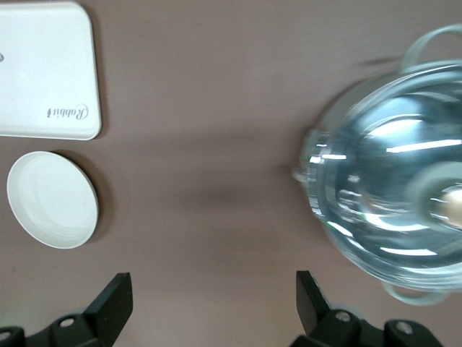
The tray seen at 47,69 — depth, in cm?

48.3 cm

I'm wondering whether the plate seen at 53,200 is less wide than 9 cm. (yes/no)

no

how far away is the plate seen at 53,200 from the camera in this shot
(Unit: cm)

56.5 cm

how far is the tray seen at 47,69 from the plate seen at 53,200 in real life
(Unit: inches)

10.0 in

